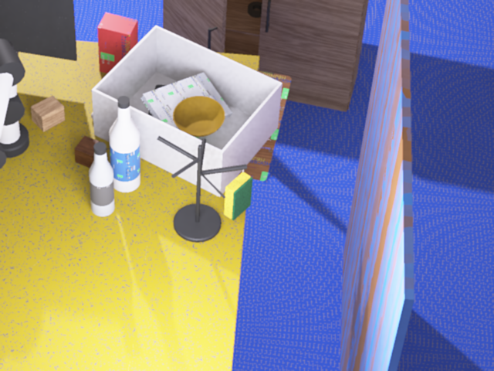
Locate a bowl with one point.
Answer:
(198, 116)

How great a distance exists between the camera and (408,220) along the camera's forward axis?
9.159ft

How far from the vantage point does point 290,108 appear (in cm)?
493.3

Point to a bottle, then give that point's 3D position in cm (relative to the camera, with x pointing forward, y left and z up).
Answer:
(101, 182), at (330.1, 36.2, 0.7)

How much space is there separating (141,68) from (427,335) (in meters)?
1.347

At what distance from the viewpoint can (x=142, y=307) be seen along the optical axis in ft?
10.562

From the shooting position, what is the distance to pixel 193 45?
3592 mm

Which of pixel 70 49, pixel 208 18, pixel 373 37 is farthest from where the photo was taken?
pixel 373 37

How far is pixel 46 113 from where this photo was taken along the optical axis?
3550 mm

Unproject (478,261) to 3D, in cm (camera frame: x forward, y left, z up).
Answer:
(450.2, -78.3, -25.8)

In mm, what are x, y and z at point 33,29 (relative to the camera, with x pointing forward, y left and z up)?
(3598, 578, 421)

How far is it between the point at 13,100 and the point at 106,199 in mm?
346

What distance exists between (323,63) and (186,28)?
510mm

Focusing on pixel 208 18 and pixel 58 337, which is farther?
pixel 208 18

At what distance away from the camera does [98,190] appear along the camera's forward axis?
10.905ft

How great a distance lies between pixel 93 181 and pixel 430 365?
1447 millimetres

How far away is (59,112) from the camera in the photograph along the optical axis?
357.6 cm

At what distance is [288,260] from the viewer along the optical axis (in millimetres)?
4462

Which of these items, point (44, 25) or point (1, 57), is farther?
point (44, 25)
